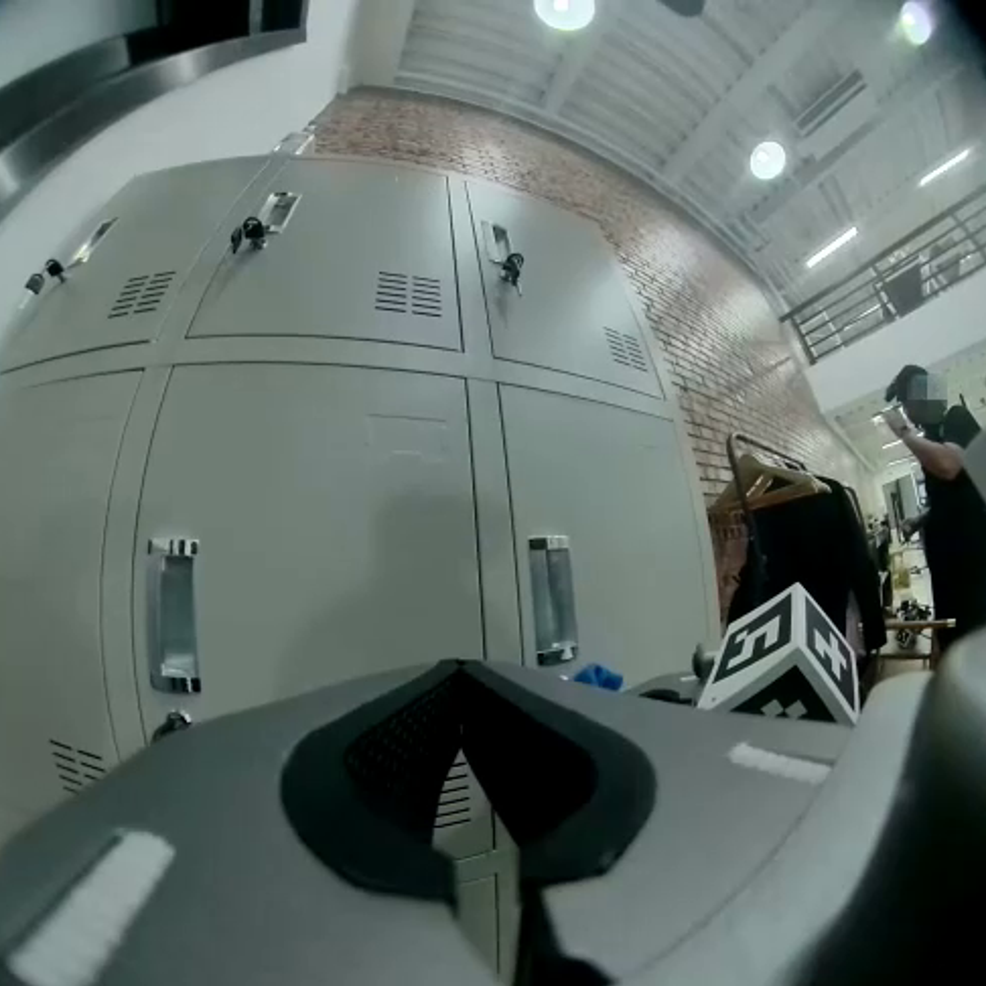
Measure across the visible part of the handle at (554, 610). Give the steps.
Physical size ≈ 10.9 cm
Opposite edges: (549, 535), (558, 663)
Size in the image = sqrt((558 - 549)^2 + (663 - 535)^2) = 128 px
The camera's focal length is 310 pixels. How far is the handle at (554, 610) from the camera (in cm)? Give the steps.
Depth = focal length * physical size / size in the image = 310 * 10.9 / 128 = 26.4 cm
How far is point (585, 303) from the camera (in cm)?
36.4
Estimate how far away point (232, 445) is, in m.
0.198
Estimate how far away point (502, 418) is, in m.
0.272
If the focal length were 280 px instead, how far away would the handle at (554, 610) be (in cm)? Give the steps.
Depth = focal length * physical size / size in the image = 280 * 10.9 / 128 = 23.8 cm
